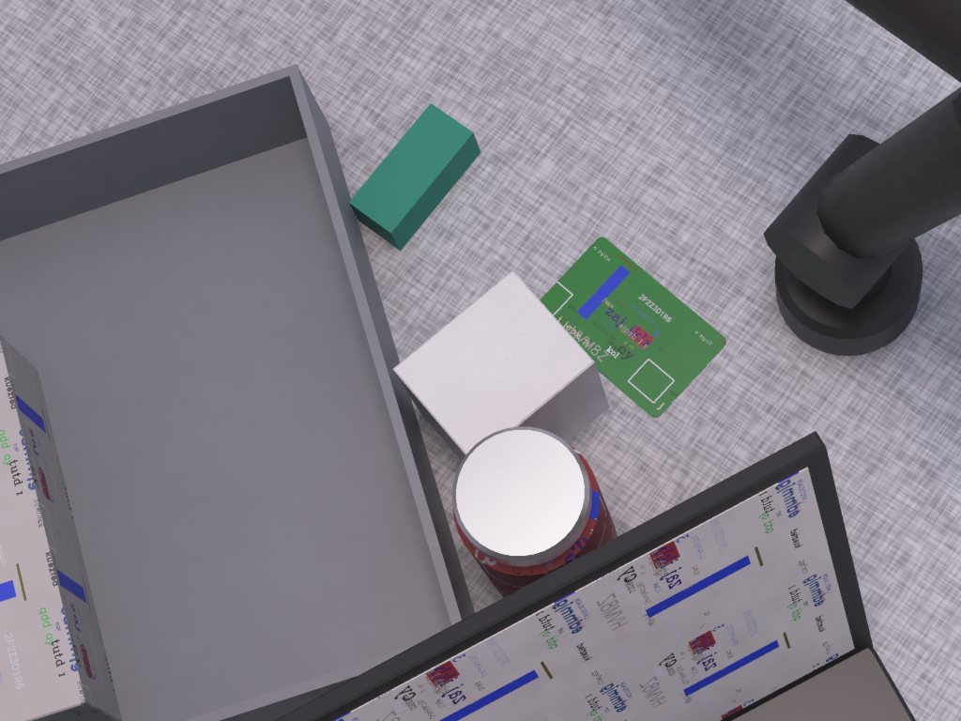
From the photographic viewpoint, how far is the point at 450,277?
111.5 cm

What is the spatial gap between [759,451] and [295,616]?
0.789 ft

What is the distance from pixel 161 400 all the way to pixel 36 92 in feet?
0.63

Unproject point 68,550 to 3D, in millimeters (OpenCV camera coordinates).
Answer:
(-201, 93, 1070)

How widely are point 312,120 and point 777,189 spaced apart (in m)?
0.24

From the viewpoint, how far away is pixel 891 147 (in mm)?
855

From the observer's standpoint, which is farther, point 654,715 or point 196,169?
point 196,169

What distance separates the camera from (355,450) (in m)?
1.09

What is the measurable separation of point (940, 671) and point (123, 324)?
444mm

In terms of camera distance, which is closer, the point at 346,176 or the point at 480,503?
the point at 480,503

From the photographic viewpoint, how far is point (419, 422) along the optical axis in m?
1.09

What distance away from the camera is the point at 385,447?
3.577 feet

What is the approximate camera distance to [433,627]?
106.0 centimetres

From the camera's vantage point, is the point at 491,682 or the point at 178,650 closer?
the point at 491,682

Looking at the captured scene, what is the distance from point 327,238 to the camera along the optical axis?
1.13m

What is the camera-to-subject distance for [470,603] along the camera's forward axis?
105.6 centimetres

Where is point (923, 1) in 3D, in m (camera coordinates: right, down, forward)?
(0.151, -0.122, 0.747)
